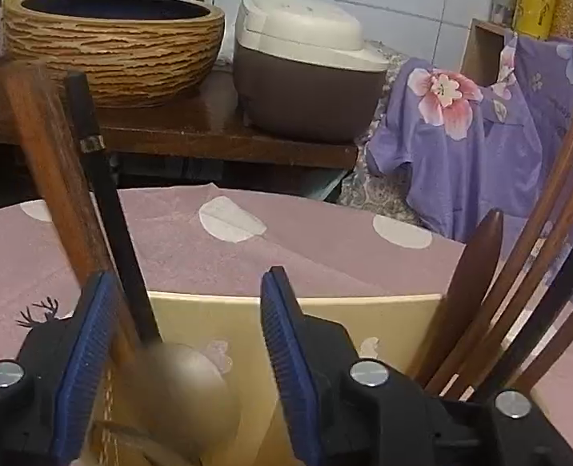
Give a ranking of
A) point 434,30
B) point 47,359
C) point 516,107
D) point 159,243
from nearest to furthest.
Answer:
1. point 47,359
2. point 159,243
3. point 516,107
4. point 434,30

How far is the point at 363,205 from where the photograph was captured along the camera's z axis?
792 mm

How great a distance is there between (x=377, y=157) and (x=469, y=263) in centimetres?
60.4

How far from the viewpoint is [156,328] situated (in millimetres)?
151

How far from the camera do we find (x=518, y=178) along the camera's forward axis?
2.843ft

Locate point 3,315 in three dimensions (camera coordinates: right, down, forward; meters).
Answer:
(-0.204, 0.068, 0.316)

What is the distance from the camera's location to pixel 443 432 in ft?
0.257

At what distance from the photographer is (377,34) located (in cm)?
113.8

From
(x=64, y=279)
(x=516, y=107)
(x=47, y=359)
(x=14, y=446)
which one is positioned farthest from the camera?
(x=516, y=107)

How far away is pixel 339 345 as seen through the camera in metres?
0.099

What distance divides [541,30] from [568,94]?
0.218 metres

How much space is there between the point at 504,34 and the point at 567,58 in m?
0.220

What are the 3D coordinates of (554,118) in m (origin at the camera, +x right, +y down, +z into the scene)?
(0.578, -0.210, 0.908)

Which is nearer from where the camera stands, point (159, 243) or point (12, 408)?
point (12, 408)

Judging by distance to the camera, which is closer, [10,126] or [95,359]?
[95,359]

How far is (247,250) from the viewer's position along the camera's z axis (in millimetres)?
456

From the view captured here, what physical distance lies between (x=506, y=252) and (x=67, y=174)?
862 mm

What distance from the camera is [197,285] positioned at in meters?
0.400

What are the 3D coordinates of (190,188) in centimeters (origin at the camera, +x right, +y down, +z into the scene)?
(-10.5, -4.8, 52.6)

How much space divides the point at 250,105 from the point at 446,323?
58.3cm

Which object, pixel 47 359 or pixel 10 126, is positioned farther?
pixel 10 126

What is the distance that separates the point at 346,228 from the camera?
52.4 centimetres

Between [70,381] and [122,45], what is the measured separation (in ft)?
2.088
